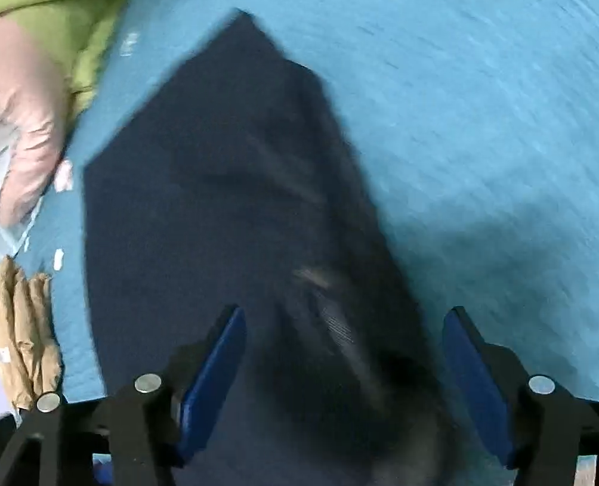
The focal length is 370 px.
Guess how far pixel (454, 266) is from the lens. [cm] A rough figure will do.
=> about 18 cm
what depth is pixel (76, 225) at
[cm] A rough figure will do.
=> about 51 cm
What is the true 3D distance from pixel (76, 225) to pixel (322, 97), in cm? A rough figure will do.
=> about 47 cm
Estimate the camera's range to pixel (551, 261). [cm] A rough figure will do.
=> about 15 cm
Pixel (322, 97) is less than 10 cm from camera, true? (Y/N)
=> N
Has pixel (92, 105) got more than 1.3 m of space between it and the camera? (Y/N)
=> N
